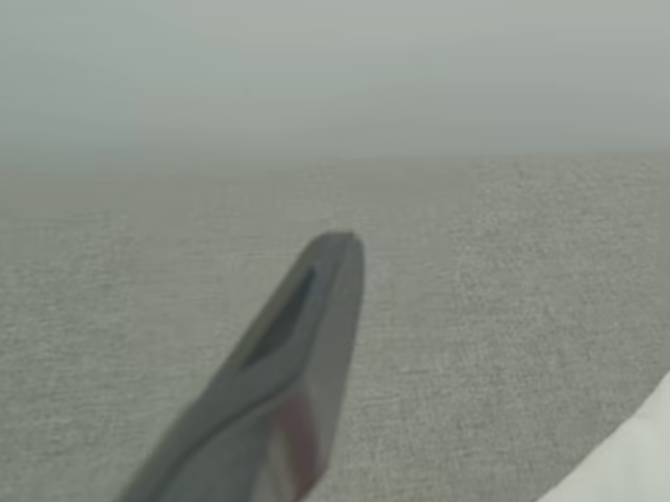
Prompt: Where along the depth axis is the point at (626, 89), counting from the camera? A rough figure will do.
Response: 52 cm

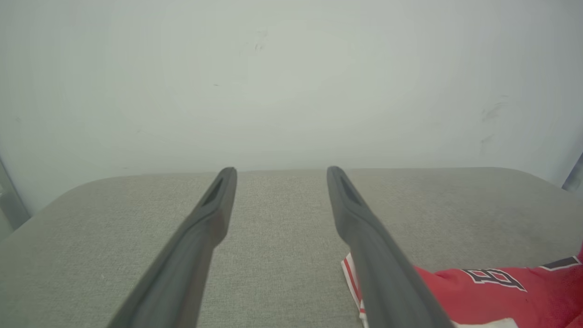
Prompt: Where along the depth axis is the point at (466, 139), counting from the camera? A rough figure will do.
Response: 74 cm

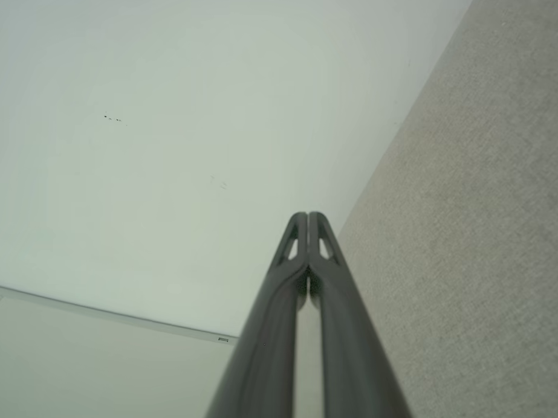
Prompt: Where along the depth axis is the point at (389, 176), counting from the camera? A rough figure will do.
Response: 38 cm

